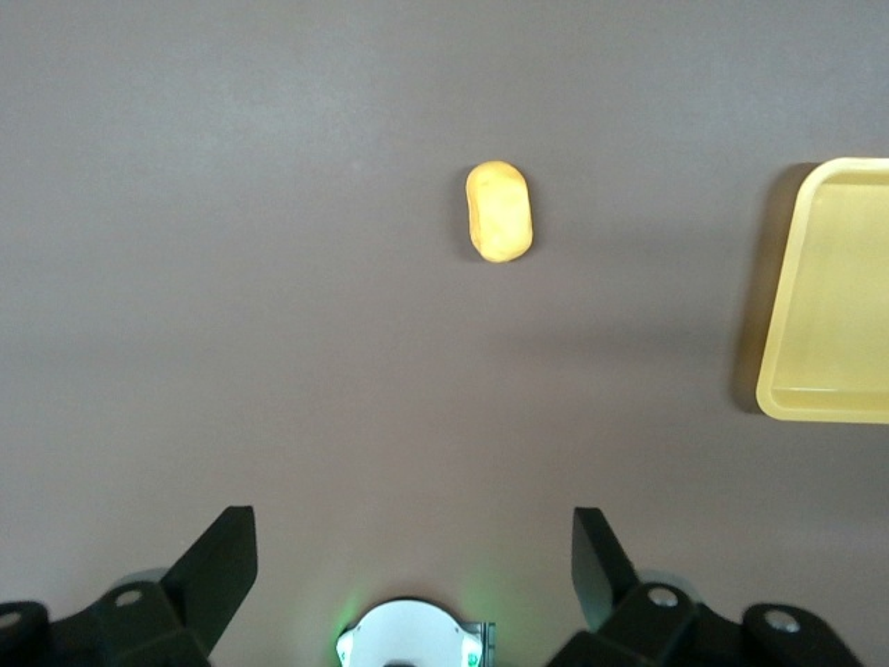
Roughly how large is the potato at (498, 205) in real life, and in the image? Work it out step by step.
Physical size ≈ 9.3 cm
Endpoints: (495, 161), (503, 262)
Apparent size = √((503 - 495)² + (262 - 161)²) = 101 px
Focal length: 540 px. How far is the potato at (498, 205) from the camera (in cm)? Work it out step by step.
Distance = focal length × physical size / apparent size = 540 × 9.3 / 101 = 49.7 cm
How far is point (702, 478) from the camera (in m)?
0.609
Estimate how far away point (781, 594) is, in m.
0.649
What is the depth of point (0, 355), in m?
0.615
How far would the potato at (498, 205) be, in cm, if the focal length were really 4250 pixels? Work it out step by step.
Distance = focal length × physical size / apparent size = 4250 × 9.3 / 101 = 391.3 cm
